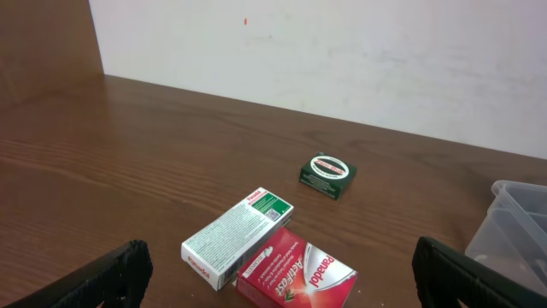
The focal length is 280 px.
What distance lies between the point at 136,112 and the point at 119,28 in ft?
0.762

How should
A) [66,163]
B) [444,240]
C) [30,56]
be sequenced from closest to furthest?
1. [444,240]
2. [66,163]
3. [30,56]

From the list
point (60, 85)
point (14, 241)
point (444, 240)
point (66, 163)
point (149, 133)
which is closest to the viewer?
point (14, 241)

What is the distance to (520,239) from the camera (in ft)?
0.731

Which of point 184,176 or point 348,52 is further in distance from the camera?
point 348,52

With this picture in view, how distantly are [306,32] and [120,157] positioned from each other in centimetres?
39.4

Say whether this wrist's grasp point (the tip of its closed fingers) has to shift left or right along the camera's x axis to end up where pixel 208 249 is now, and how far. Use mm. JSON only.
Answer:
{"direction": "left", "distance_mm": 61}

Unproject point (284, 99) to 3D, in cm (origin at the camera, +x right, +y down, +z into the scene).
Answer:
(1.9, -12.1, 61.0)

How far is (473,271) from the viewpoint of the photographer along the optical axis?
0.067 m

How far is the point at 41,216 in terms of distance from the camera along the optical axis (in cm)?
30.0

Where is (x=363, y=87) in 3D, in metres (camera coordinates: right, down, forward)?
(0.178, -0.135, 0.559)

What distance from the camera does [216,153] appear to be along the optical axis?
44.4 cm

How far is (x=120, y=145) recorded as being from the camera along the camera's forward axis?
1.418ft

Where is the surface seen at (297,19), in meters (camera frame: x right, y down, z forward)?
(0.041, -0.257, 0.524)

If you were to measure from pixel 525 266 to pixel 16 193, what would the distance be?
20.21 inches

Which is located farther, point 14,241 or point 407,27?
point 407,27

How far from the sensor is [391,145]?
53.3cm

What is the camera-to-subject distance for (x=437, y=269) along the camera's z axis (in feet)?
0.252

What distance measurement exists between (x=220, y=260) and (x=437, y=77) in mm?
509

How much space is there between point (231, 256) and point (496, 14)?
1.838 feet

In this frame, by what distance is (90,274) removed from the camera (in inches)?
2.78

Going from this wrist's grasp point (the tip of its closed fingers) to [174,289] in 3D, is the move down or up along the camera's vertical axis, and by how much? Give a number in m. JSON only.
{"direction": "down", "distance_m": 0.088}

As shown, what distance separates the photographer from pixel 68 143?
421 mm

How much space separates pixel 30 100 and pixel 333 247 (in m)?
0.612

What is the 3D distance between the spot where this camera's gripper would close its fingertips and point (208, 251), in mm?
182

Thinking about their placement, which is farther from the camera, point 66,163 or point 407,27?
point 407,27

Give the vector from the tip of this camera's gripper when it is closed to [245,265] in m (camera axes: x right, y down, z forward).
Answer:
(-0.026, 0.065, 0.151)
